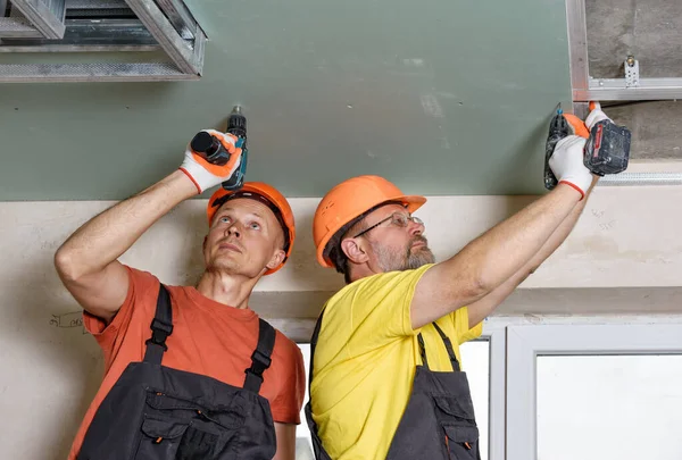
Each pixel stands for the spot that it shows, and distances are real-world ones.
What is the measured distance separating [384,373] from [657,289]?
1070 mm

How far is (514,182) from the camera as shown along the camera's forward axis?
98.8 inches

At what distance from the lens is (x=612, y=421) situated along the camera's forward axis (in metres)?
2.59

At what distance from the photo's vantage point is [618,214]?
254 centimetres

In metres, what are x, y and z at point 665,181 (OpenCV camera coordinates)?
(0.99, -0.15, 2.51)

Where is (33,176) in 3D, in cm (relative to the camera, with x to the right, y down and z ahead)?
(-96, -17, 257)

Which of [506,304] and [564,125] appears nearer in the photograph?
[564,125]

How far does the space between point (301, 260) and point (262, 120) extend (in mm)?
554

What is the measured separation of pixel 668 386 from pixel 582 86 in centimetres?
108

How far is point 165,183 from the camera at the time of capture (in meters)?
1.99

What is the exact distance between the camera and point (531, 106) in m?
2.16

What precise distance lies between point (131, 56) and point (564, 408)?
1.69m

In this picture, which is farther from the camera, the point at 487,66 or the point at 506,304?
the point at 506,304

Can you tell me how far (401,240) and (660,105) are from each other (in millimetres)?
862

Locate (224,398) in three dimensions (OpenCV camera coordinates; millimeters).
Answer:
(-286, 413, 2020)

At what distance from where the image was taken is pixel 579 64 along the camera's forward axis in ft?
6.73

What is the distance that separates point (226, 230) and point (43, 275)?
0.74 m

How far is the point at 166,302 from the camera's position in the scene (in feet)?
6.85

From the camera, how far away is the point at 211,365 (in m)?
2.06

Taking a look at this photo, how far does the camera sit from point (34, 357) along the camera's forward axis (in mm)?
2621

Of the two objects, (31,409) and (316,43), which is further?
(31,409)
